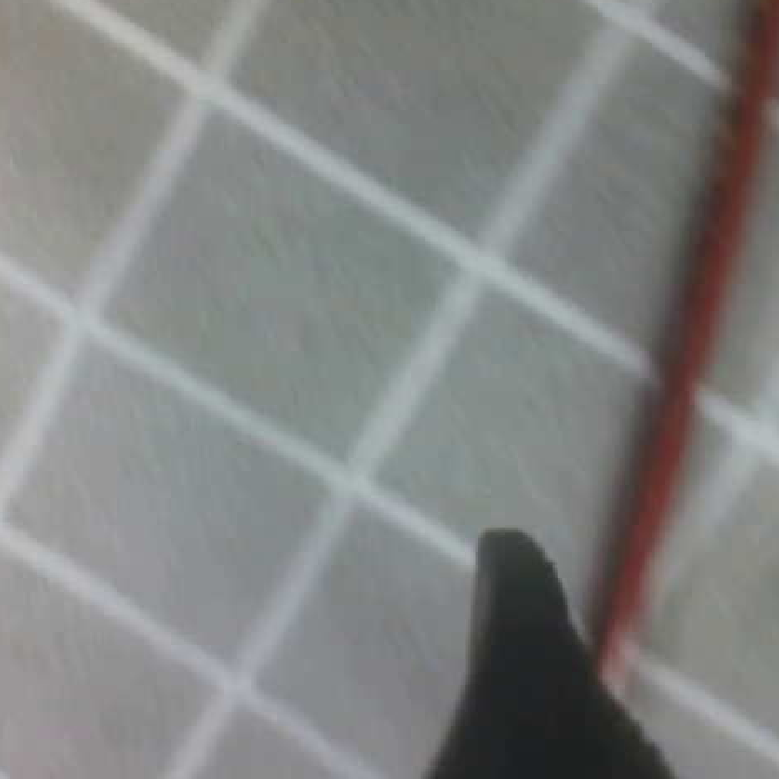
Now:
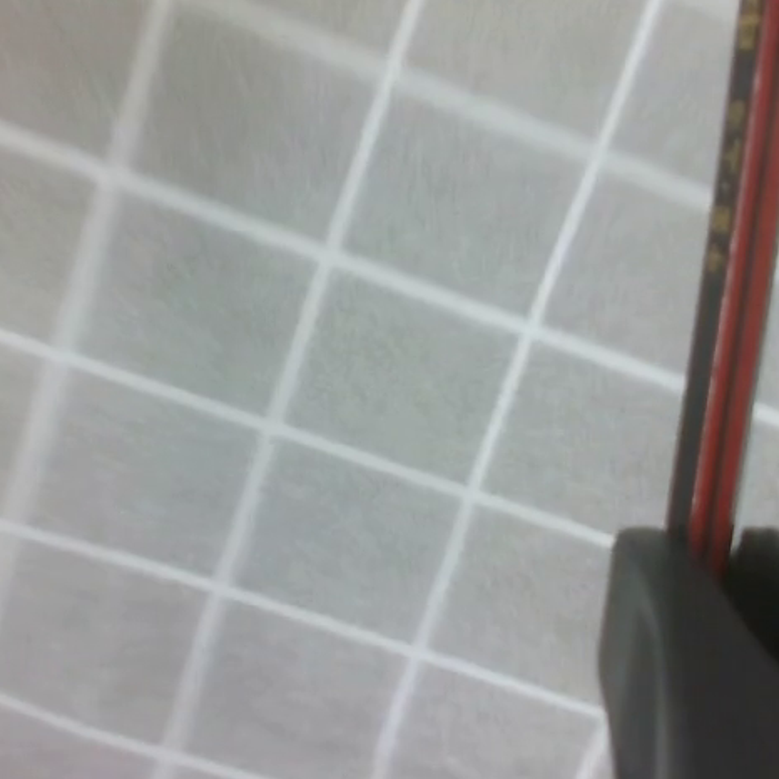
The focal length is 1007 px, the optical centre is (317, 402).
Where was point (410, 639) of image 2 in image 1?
out of view
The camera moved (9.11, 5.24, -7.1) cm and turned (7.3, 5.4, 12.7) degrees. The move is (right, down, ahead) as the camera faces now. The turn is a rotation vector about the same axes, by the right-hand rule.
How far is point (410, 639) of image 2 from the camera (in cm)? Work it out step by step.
Same point in image 1: out of view, so can't triangulate
Estimated depth: about 23.6 cm
